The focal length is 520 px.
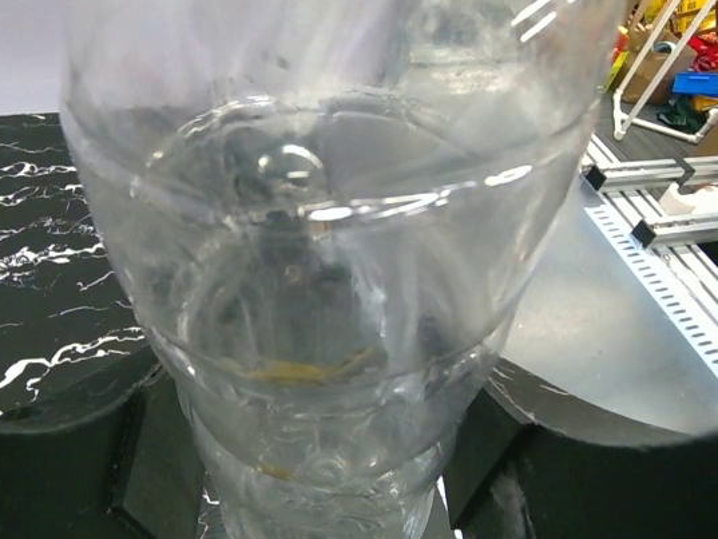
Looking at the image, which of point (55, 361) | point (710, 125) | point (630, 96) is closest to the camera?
point (55, 361)

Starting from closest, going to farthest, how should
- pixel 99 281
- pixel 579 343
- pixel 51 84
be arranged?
pixel 99 281, pixel 579 343, pixel 51 84

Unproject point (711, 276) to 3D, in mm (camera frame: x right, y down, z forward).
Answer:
(446, 8, 674)

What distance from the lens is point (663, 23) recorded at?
93.57 inches

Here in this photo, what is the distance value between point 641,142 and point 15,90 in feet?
8.070

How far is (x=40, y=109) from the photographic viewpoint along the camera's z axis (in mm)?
674

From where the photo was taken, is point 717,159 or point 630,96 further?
point 630,96

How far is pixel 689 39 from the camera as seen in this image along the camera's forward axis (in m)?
2.538

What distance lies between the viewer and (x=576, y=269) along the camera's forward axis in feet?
2.108

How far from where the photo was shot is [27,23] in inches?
24.80

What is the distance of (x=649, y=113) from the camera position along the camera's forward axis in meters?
2.573

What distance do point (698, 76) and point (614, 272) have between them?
2.369m

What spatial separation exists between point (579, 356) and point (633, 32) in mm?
2627

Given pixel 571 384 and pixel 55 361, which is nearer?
pixel 55 361

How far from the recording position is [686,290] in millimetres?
650

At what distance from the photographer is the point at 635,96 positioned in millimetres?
2564

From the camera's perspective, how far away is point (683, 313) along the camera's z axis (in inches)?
24.58

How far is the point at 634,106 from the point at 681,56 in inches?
14.84

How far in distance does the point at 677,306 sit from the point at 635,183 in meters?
0.213

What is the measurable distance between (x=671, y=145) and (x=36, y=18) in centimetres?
257.4

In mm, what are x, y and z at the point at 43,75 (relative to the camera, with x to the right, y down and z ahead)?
(-431, -265, 681)

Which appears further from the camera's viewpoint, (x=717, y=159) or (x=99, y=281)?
(x=717, y=159)

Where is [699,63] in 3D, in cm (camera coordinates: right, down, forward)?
(167.3, -101.3, 259.3)
